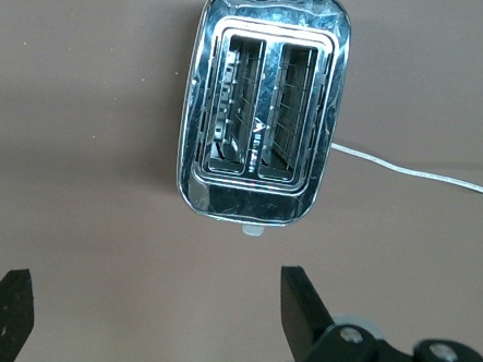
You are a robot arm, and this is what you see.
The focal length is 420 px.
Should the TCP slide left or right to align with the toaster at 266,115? The side of the gripper that the toaster at 266,115 is on is the right.
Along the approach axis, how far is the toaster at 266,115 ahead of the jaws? In the pointing direction, the distance still to close between the jaws and the toaster at 266,115 is 10.6 inches.
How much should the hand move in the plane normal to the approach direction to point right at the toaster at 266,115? The sideways and vertical offset from the gripper's axis to the toaster at 266,115 is 3.8 inches right and 1.4 inches up.
